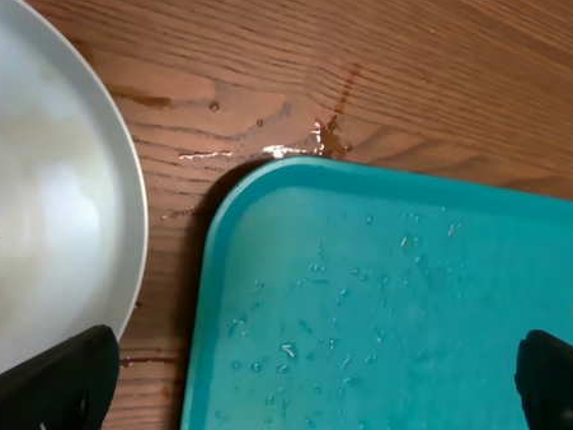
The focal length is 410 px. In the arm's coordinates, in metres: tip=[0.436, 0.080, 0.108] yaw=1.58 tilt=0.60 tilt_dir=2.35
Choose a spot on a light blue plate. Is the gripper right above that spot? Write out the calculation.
Light blue plate: pixel (385, 276)
Going straight down, the gripper lands at: (213, 263)
Offset right in the picture ≈ 0.103 m
Offset up in the picture ≈ -0.017 m
Picture right, in the arm's axes = (cos(yaw), sin(yaw)) = (cos(1.58), sin(1.58)) = (-0.009, 1.000)
Picture up, in the arm's axes = (-sin(yaw), cos(yaw)) = (-1.000, -0.009)
Move = offset right · picture right + offset up · picture up = 0.103 · (-0.009, 1.000) + (-0.017) · (-1.000, -0.009) = (0.016, 0.103) m
New position = tip + move = (0.436, 0.080) + (0.016, 0.103) = (0.452, 0.183) m
Distance to move = √(0.016² + 0.103²) = 0.104 m
Lined up (within 0.02 m)? 0.104 ≥ 0.02, so no
